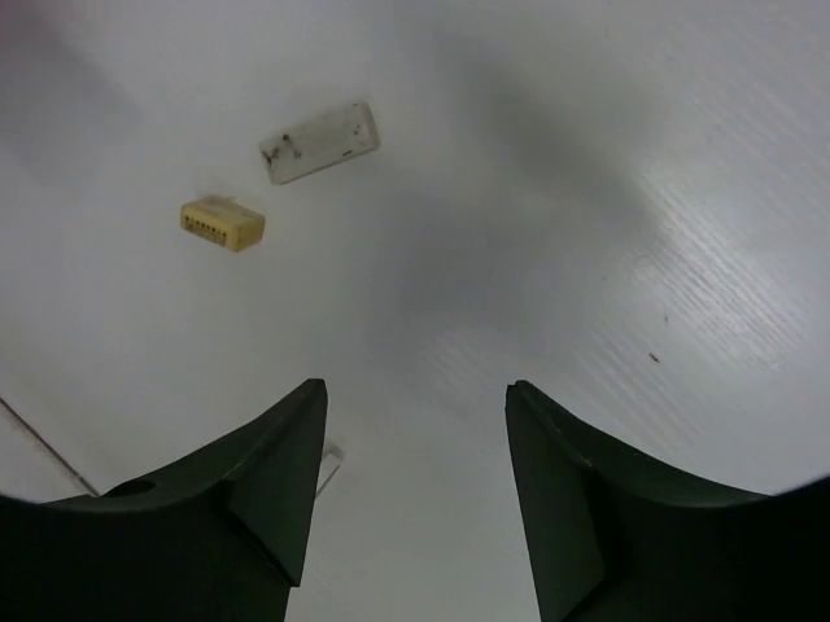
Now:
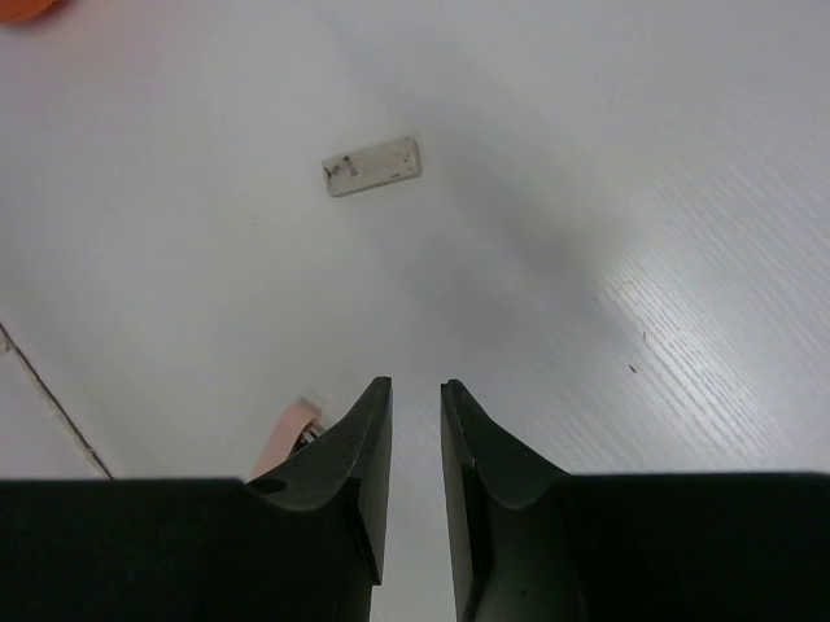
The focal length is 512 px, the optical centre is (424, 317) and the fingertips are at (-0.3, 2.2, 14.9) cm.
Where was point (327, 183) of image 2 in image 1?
[268, 170]
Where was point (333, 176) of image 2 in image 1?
[274, 161]
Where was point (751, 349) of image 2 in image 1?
[797, 325]
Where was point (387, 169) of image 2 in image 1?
[336, 147]
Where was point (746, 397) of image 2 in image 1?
[793, 382]
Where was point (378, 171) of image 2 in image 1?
[325, 150]
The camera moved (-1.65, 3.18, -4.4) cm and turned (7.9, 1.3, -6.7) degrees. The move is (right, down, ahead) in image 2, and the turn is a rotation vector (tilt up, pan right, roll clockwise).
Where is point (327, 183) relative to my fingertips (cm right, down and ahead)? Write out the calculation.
Same point in image 1: (268, 170)
Lens distortion: small
With the camera's turn undone = (268, 170) rotated by (-7.9, -1.3, 6.7) degrees = (274, 226)
Parallax in x = 274 - 327 = -53 px
Pixels from centre = 274 - 424 = -150 px
Depth = (focal length · move right - pixels from centre · move ahead) / parallax = (512 · (-1.65) - (-150) · (-4.4)) / (-53) = (-844.8 - 660) / (-53) = -1504.8 / (-53) = 28.4 cm
Right of the camera = (x - centre x) · depth / focal length = (327 - 424) · 28.4 / 512 = -5.4 cm
Down from the camera = (y - centre y) · depth / focal length = (183 - 317) · 28.4 / 512 = -7.4 cm
Offset = (right, down, depth) - fingertips = (-5.4, -7.4, 28.4) - (-0.3, 2.2, 14.9) = (-5.1, -9.6, 13.5) cm
Is that point where the fingertips would close? no
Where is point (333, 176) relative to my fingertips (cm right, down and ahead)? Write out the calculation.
Same point in image 1: (274, 161)
Lens distortion: small
With the camera's turn undone = (274, 161) rotated by (-7.9, -1.3, 6.7) degrees = (281, 218)
Parallax in x = 281 - 333 = -52 px
Pixels from centre = 281 - 424 = -143 px
Depth = (focal length · move right - pixels from centre · move ahead) / parallax = (512 · (-1.65) - (-143) · (-4.4)) / (-52) = (-844.8 - 629.2) / (-52) = -1474 / (-52) = 28.3 cm
Right of the camera = (x - centre x) · depth / focal length = (333 - 424) · 28.3 / 512 = -5.0 cm
Down from the camera = (y - centre y) · depth / focal length = (176 - 317) · 28.3 / 512 = -7.8 cm
Offset = (right, down, depth) - fingertips = (-5.0, -7.8, 28.3) - (-0.3, 2.2, 14.9) = (-4.7, -10.0, 13.4) cm
Is that point where the fingertips would close? no
